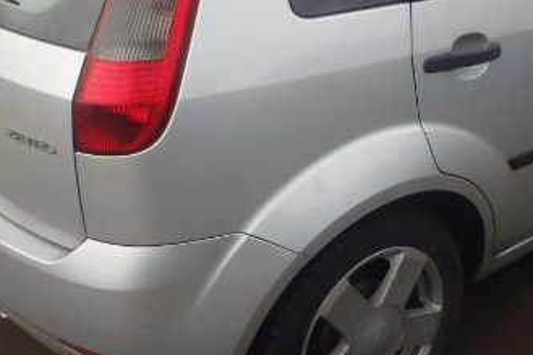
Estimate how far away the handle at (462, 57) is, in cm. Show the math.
Endpoints: (422, 64), (501, 48)
Real span ≈ 16.5 cm
Apparent span = √((501 - 422)² + (64 - 48)²) = 81 px
Focal length ≈ 840 px
Distance from the camera = focal length × real span / apparent span = 840 × 16.5 / 81 = 171.1 cm
